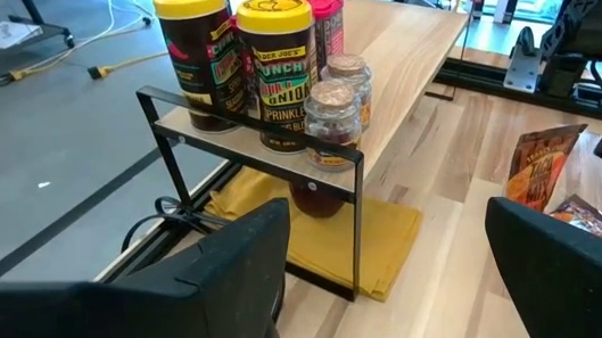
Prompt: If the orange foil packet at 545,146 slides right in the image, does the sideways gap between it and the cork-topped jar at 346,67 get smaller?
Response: No.

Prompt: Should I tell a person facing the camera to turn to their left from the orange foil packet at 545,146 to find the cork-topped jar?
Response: No.

